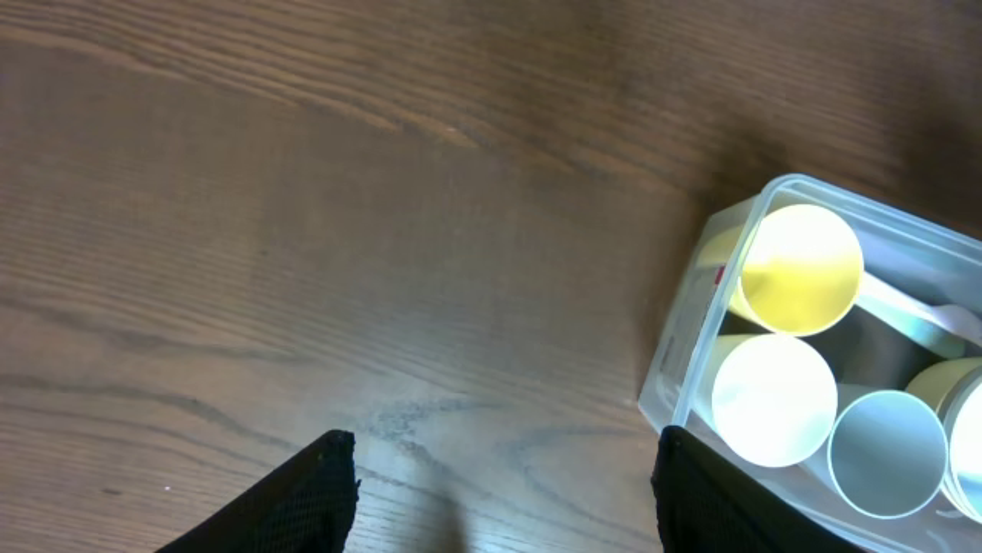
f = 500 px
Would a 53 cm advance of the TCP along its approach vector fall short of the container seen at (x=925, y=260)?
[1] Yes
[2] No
[2] No
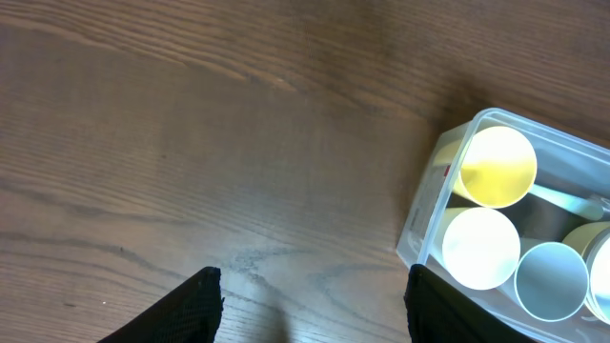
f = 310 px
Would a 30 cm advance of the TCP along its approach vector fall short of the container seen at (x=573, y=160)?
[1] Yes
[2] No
[2] No
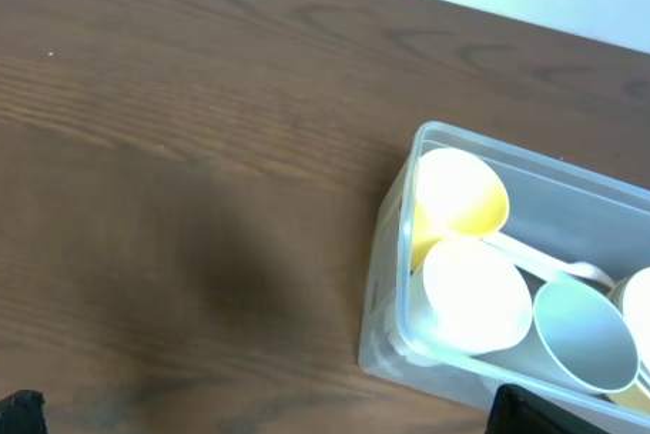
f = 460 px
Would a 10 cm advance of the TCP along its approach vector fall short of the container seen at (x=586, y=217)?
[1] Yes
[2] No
[1] Yes
